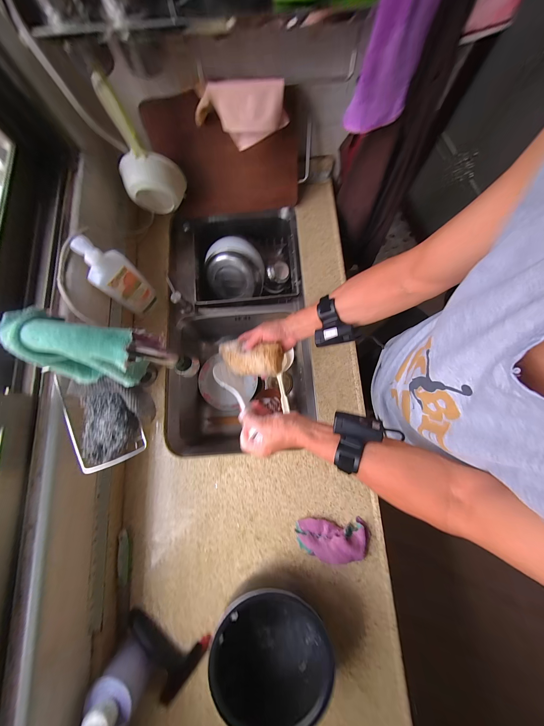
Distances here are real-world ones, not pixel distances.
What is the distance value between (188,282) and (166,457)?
513mm

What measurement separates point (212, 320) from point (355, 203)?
0.520 metres

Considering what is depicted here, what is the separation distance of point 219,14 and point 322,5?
0.159m

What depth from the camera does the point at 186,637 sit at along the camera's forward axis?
496 mm

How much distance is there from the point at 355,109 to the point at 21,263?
79.8cm

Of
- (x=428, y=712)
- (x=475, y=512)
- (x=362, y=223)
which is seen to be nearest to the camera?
(x=475, y=512)

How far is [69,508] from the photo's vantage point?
480 millimetres

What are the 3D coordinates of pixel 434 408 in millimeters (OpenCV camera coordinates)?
(217, 61, 322)

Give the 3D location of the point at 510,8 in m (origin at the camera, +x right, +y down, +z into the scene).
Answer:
(0.384, -0.570, 0.388)

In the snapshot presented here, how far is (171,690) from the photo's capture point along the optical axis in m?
0.468

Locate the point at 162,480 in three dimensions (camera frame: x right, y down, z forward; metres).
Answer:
(-0.255, 0.275, 0.564)

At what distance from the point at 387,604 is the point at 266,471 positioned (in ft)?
1.210

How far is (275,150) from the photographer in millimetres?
595

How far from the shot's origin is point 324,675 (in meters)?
0.381

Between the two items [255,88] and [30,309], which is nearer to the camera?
[30,309]

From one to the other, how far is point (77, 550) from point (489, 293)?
2.532ft

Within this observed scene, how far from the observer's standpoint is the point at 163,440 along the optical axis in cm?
58.4

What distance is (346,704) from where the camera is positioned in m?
0.492

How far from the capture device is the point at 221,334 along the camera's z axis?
82.5cm

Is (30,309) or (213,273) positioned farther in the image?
(213,273)

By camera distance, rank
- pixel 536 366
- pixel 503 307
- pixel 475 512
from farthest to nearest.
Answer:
pixel 475 512
pixel 503 307
pixel 536 366

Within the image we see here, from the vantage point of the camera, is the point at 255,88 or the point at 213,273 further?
the point at 213,273

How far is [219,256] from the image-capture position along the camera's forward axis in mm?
694
